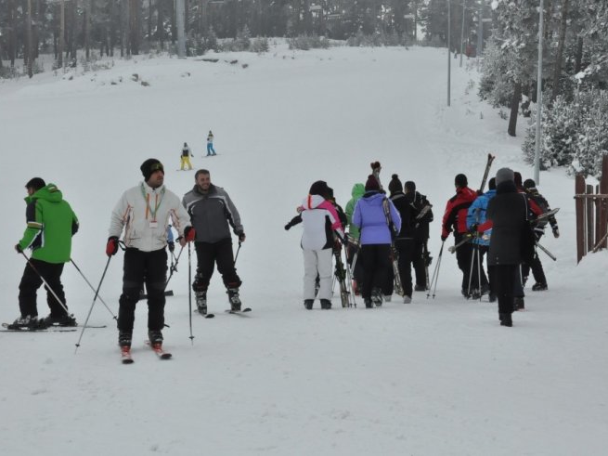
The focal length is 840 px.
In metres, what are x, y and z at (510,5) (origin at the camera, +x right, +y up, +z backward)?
(9.89, 10.64, -39.99)

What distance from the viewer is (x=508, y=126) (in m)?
43.1

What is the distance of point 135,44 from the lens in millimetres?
73558

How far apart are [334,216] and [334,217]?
0.04 feet

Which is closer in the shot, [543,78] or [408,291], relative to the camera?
[408,291]

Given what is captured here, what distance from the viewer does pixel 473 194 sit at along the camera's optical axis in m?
11.9

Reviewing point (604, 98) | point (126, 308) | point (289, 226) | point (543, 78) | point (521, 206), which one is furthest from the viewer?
point (543, 78)

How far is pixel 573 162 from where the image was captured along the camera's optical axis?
2909 centimetres

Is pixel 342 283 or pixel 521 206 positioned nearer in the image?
pixel 521 206

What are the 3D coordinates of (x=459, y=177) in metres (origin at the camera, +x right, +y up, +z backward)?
(2.18, 0.70, -11.72)

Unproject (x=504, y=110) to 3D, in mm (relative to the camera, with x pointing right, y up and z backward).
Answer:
(11020, 6479, -46020)

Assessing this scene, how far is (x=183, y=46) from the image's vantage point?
65.8m

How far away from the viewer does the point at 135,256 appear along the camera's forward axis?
24.6ft

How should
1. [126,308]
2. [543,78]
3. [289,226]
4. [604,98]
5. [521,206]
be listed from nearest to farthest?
[126,308] < [521,206] < [289,226] < [604,98] < [543,78]

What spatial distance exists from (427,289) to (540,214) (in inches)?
108

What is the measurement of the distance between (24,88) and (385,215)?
4634 cm

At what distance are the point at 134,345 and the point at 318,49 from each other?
67.7 meters

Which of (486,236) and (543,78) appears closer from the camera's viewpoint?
(486,236)

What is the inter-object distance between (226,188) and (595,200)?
15.3 m

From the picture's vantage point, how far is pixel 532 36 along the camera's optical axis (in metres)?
39.3

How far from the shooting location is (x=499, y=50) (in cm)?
4277

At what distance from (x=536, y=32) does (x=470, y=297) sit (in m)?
30.3

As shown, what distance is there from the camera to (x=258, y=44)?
72328 millimetres
